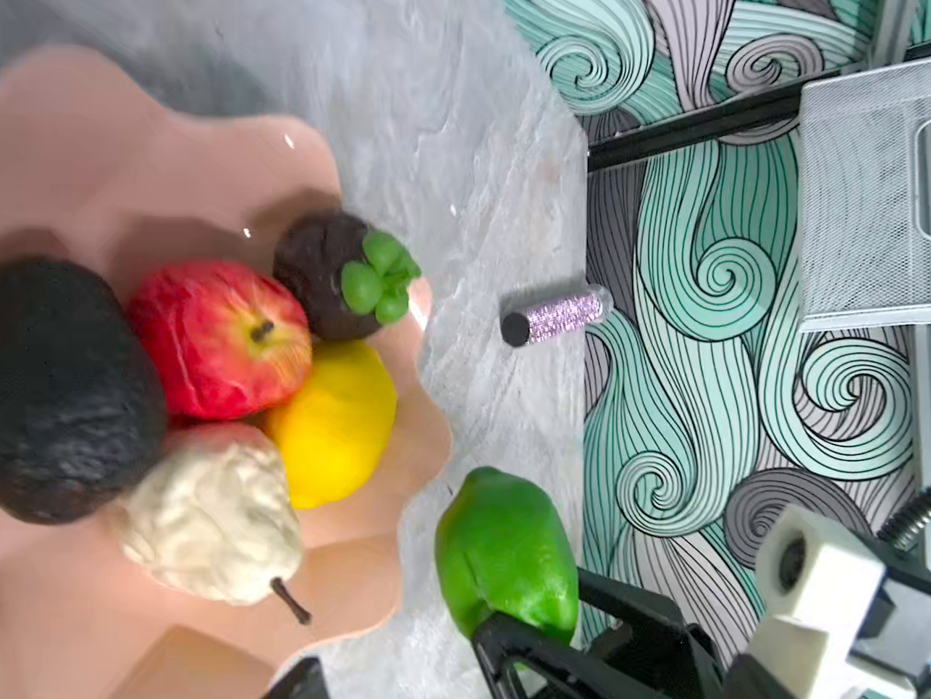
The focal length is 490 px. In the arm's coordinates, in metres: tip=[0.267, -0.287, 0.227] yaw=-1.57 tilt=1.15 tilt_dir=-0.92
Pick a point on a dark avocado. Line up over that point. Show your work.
Dark avocado: at (51, 395)
Going straight down, the gripper lands at: (78, 572)
Offset right in the image ≈ -0.028 m
Offset up in the image ≈ 0.059 m
Image right, in the arm's axes = (cos(yaw), sin(yaw)) = (cos(-1.57), sin(-1.57)) = (0.001, -1.000)
Image up, in the arm's axes = (-sin(yaw), cos(yaw)) = (1.000, 0.001)
Move = offset right × image right + offset up × image up = -0.028 × (0.001, -1.000) + 0.059 × (1.000, 0.001) = (0.059, 0.028) m
Target = tip + move = (0.267, -0.287) + (0.059, 0.028) = (0.326, -0.259) m
Length of the move = √(0.059² + 0.028²) = 0.065 m
Lined up before the move (within 0.02 m)? 0.065 ≥ 0.02, so no
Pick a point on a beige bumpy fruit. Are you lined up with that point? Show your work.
Beige bumpy fruit: at (208, 514)
Going straight down, the gripper lands at: (78, 572)
Offset right in the image ≈ 0.019 m
Offset up in the image ≈ 0.021 m
Image right, in the arm's axes = (cos(yaw), sin(yaw)) = (cos(-1.57), sin(-1.57)) = (0.001, -1.000)
Image up, in the arm's axes = (-sin(yaw), cos(yaw)) = (1.000, 0.001)
Move = offset right × image right + offset up × image up = 0.019 × (0.001, -1.000) + 0.021 × (1.000, 0.001) = (0.021, -0.019) m
Target = tip + move = (0.267, -0.287) + (0.021, -0.019) = (0.288, -0.306) m
Length of the move = √(0.021² + (-0.019)²) = 0.028 m
Lined up (within 0.02 m)? 0.028 ≥ 0.02, so no
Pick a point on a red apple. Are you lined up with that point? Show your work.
Red apple: at (225, 342)
Going straight down, the gripper lands at: (78, 572)
Offset right in the image ≈ 0.021 m
Offset up in the image ≈ 0.083 m
Image right, in the arm's axes = (cos(yaw), sin(yaw)) = (cos(-1.57), sin(-1.57)) = (0.001, -1.000)
Image up, in the arm's axes = (-sin(yaw), cos(yaw)) = (1.000, 0.001)
Move = offset right × image right + offset up × image up = 0.021 × (0.001, -1.000) + 0.083 × (1.000, 0.001) = (0.083, -0.021) m
Target = tip + move = (0.267, -0.287) + (0.083, -0.021) = (0.350, -0.308) m
Length of the move = √(0.083² + (-0.021)²) = 0.086 m
Lined up (within 0.02 m)? 0.086 ≥ 0.02, so no
